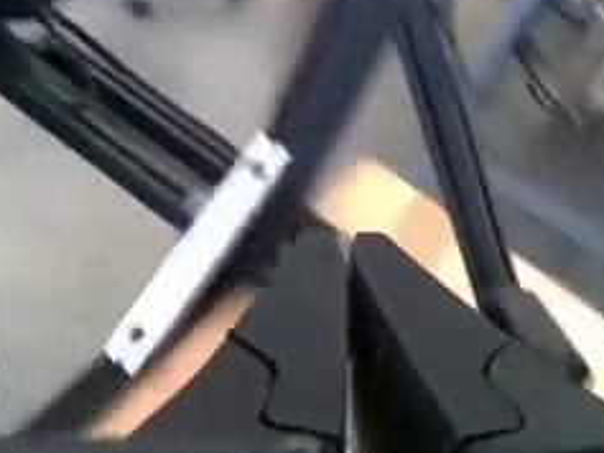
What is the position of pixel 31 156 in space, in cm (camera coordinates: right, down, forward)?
(-57.6, -15.0, 173.8)

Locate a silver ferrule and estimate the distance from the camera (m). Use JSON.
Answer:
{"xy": [200, 250], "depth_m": 0.475}

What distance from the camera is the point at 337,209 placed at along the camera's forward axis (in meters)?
0.626

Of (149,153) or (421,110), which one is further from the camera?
(149,153)

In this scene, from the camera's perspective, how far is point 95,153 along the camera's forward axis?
561mm

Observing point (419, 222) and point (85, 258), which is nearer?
point (419, 222)

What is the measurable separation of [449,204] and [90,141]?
25.6cm

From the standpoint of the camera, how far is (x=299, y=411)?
0.064 m

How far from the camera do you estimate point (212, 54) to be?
214.9cm

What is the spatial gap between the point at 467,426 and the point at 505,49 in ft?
5.609

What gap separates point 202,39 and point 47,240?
812mm

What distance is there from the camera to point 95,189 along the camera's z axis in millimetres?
1742

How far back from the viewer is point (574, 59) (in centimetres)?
248.4

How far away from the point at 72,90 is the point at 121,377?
0.771ft

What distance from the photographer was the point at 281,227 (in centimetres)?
51.4

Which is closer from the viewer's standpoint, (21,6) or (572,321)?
(21,6)

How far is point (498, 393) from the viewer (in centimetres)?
6.7

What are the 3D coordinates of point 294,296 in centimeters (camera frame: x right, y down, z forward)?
(-0.1, 0.7, 8.5)
